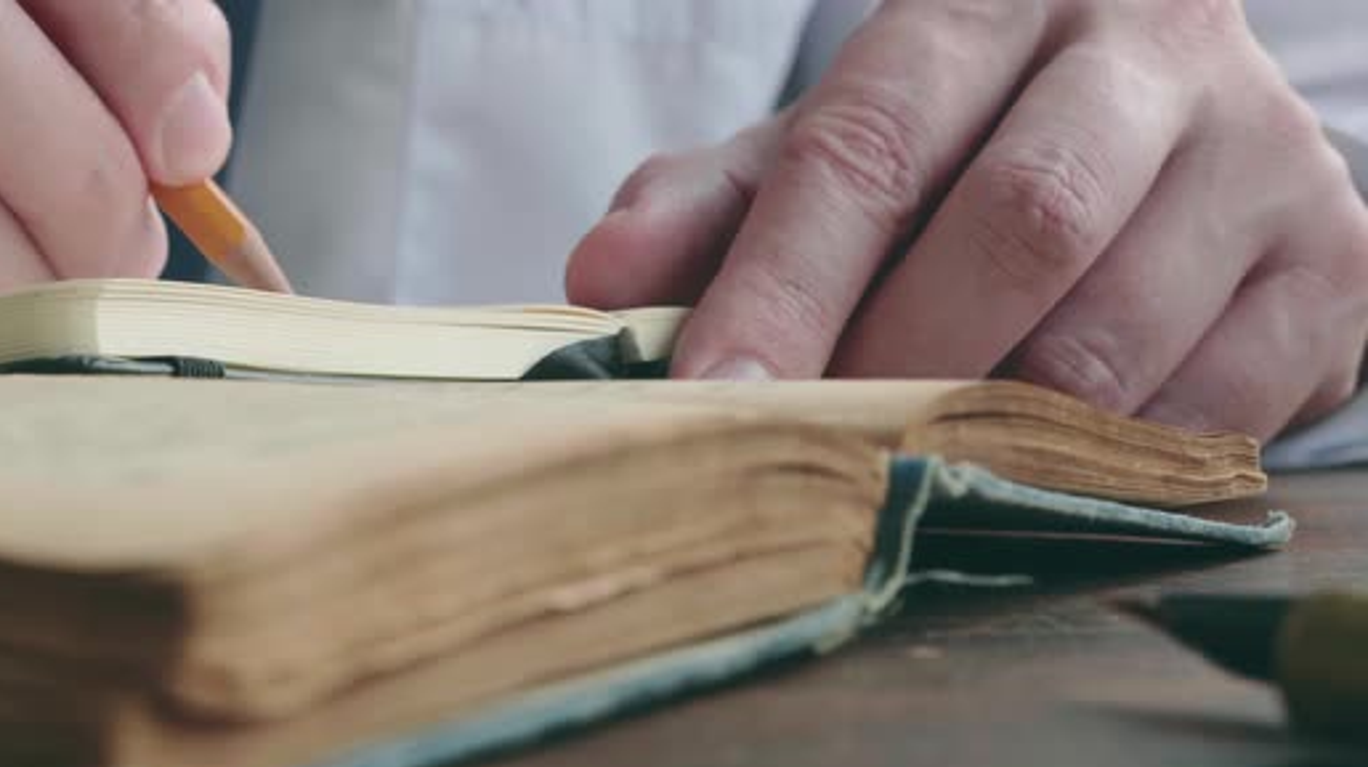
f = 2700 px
Please tell me the depth of the pencil at (221, 234) as seen from the camera. A rough figure will do.
0.40 metres
